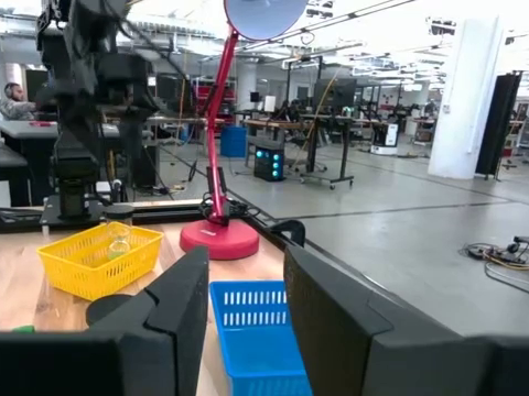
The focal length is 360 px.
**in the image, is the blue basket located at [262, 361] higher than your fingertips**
No.

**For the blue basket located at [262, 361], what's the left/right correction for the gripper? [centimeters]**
Estimate: 4.0 cm right.

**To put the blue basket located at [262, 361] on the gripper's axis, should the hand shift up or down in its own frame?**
Move the gripper down.

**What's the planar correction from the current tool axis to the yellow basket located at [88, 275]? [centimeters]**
You'd move 16.6 cm left and 18.7 cm down.

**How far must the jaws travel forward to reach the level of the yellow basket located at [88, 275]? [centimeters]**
It's 28.7 cm.

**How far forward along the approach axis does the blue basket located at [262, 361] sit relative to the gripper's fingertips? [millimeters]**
That'd be 191 mm.

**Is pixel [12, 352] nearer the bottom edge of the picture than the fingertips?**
Yes.

